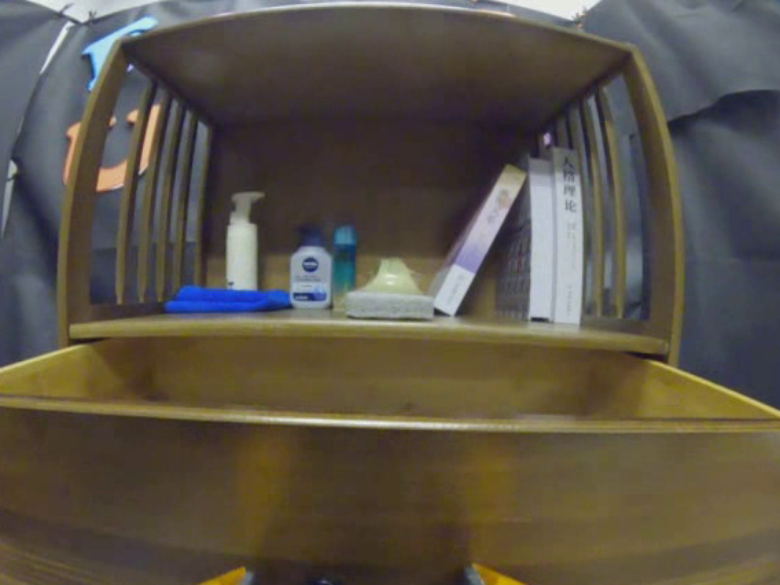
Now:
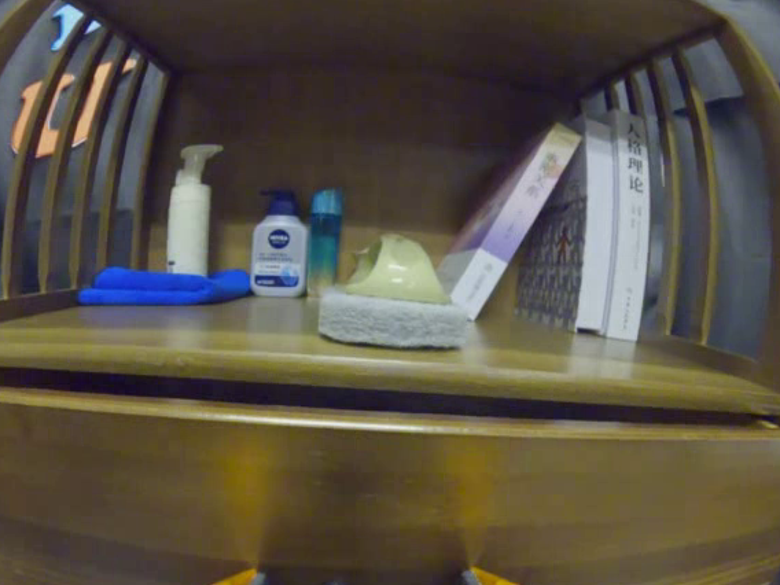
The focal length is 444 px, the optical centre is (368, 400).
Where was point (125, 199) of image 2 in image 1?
[190, 233]
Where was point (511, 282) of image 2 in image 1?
[488, 290]
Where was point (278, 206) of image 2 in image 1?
[308, 239]
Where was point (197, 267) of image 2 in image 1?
[250, 286]
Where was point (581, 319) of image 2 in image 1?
[533, 311]
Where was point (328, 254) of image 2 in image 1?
[348, 275]
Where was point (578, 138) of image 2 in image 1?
[524, 175]
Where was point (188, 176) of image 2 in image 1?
[239, 217]
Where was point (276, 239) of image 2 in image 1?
[308, 265]
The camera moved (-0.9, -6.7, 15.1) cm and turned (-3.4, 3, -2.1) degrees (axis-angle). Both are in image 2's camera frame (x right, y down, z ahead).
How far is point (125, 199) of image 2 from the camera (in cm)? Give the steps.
In image 1: (190, 233)
Lens distortion: too large to triangulate
Depth by eye ≈ 41.2 cm
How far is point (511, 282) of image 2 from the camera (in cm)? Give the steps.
In image 1: (488, 290)
Lens distortion: too large to triangulate
Depth by eye ≈ 49.6 cm
